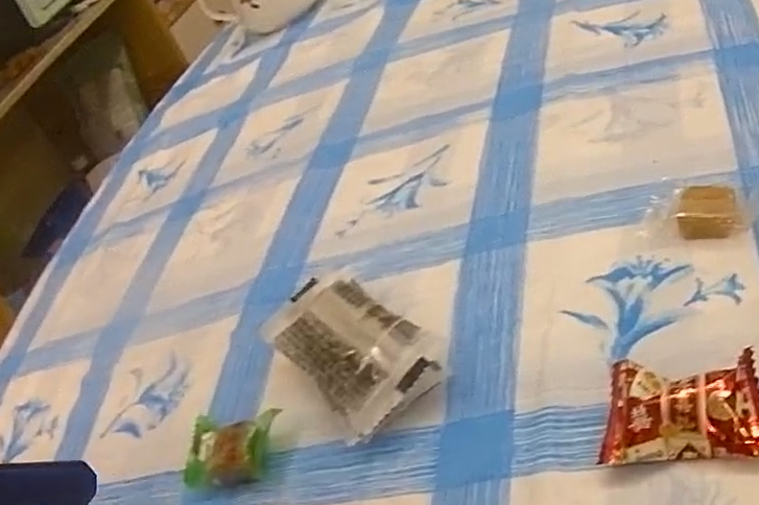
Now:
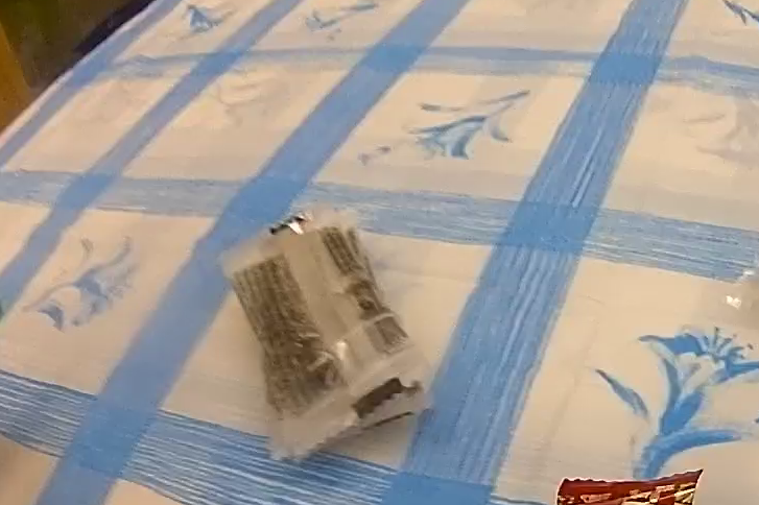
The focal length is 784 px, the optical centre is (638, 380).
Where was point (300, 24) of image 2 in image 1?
[243, 155]
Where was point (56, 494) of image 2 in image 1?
out of view
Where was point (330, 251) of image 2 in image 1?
[343, 297]
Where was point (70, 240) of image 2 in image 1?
[120, 374]
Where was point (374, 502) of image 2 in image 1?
[432, 450]
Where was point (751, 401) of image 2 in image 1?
[677, 293]
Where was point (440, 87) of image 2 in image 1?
[378, 164]
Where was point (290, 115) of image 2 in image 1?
[267, 223]
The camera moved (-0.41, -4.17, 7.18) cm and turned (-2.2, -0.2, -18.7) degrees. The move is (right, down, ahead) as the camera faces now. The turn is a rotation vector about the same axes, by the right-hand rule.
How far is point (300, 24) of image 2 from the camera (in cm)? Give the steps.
Same point in image 1: (243, 155)
Lens distortion: too large to triangulate
Depth ≈ 37.9 cm
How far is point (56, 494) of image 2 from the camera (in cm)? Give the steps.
Same point in image 1: out of view, so can't triangulate
Depth ≈ 19.5 cm
